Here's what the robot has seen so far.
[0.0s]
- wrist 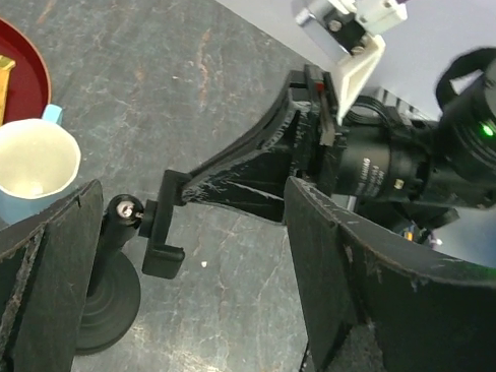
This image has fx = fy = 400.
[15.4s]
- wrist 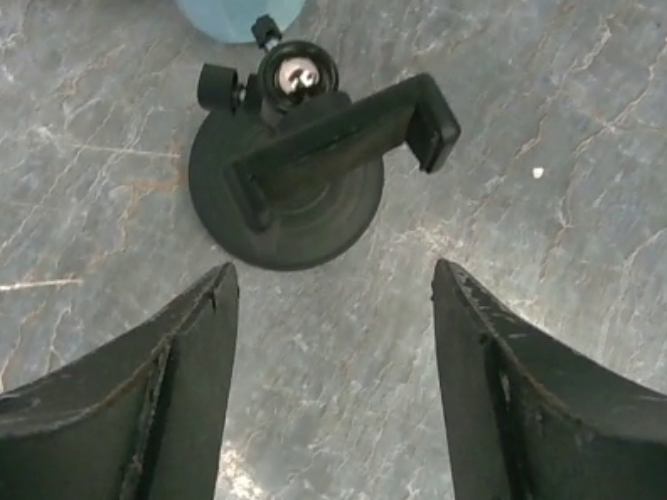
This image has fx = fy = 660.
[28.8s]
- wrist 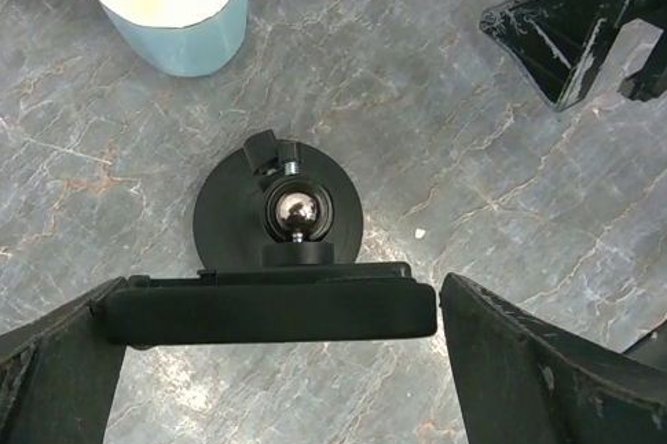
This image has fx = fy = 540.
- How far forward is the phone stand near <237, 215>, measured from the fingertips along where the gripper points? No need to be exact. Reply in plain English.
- 144 mm ahead.
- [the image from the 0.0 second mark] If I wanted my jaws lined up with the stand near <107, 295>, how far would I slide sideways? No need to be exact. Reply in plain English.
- 90 mm to the left, approximately.
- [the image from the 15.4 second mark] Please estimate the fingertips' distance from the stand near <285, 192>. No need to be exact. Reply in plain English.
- 65 mm from the fingertips.
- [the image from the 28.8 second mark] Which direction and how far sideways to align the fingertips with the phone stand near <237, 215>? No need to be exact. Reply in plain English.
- It comes to 34 mm to the left.
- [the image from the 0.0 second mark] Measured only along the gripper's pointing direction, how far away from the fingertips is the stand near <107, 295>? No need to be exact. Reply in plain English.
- Roughly 54 mm.
